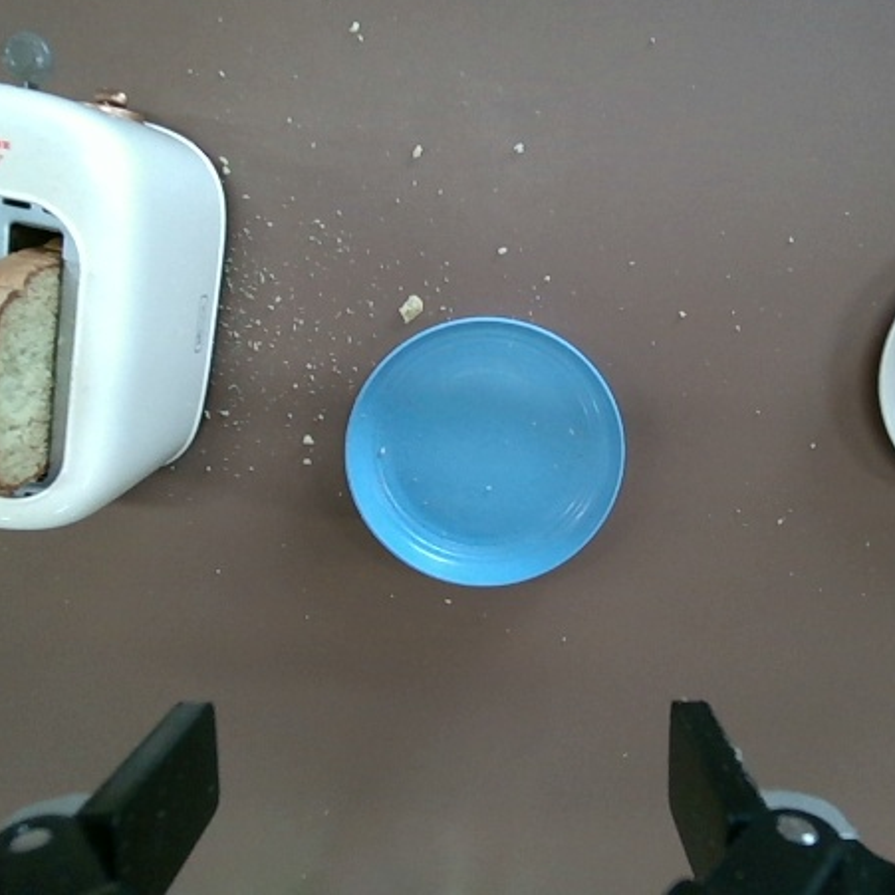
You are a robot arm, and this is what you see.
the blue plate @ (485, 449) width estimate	7.8 inches
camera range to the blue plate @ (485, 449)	22.4 inches
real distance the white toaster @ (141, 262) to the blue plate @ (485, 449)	10.5 inches
